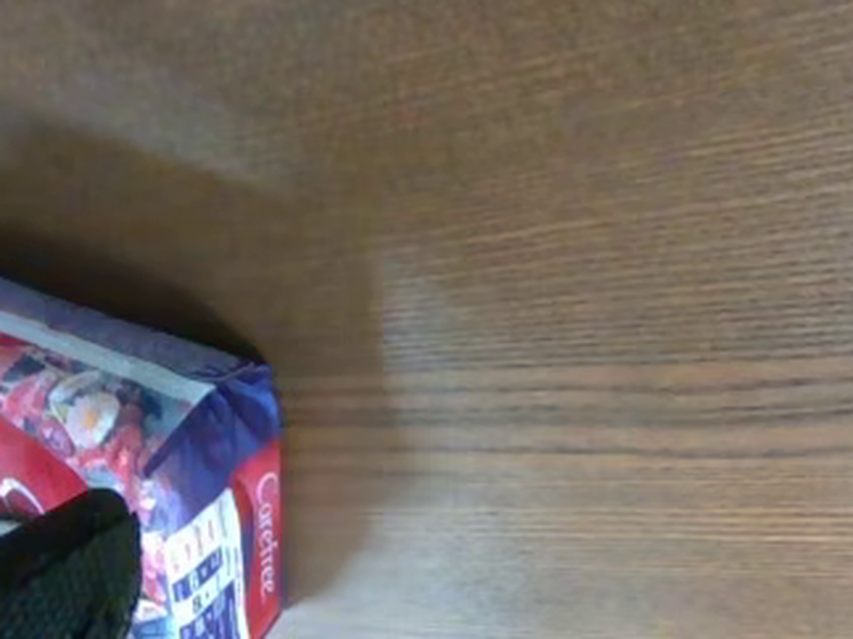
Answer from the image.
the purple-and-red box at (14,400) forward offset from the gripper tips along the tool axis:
10.9 centimetres
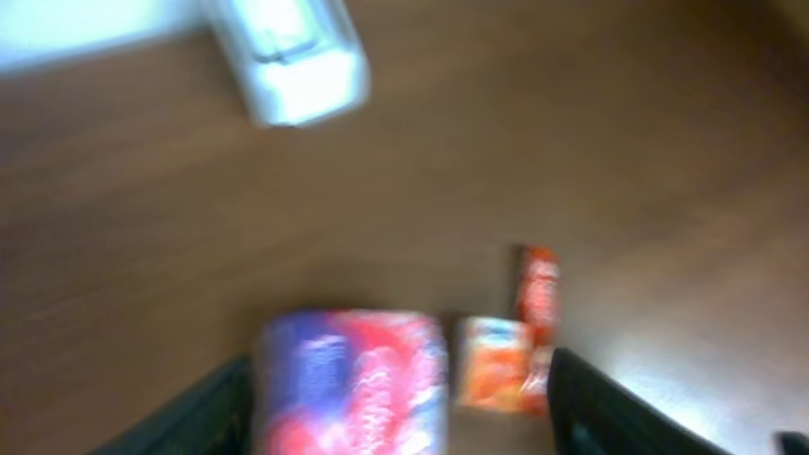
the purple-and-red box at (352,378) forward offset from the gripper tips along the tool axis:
14.5 centimetres
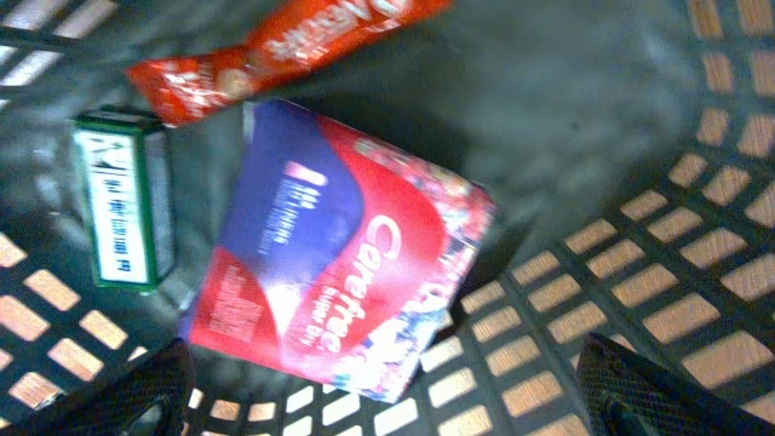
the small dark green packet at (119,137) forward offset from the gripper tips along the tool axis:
11.6 centimetres
